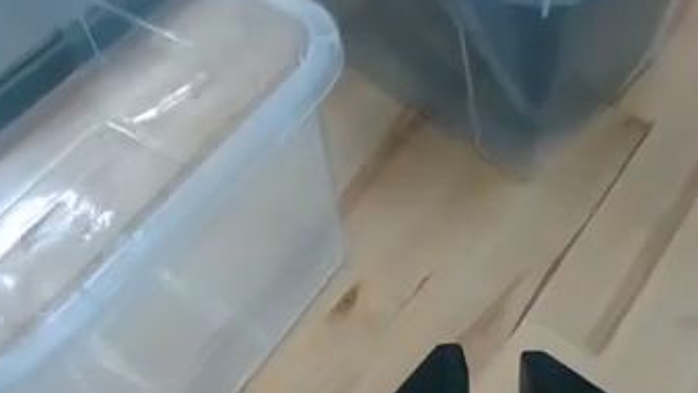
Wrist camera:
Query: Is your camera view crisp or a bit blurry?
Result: The view is a bit blurry.
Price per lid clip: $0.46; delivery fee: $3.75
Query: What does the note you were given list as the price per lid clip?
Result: The price per lid clip is $0.46.
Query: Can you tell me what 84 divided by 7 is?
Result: It is 12
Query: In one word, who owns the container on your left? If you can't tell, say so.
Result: Unknown
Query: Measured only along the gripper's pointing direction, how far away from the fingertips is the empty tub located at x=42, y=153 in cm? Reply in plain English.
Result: Moving straight along its axis, the tool tip reaches the level of the empty tub located at x=42, y=153 after 32.3cm.
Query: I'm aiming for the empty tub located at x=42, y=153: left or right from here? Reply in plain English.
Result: The lateral correction needed for the empty tub located at x=42, y=153 is to the left.
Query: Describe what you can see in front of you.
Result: Two see-through plastic containers are standing on a light wooden surface with visible grain and a dark knot. One is on the left and the other is towards the top right. The dark tips of my gripper show at the bottom edge.
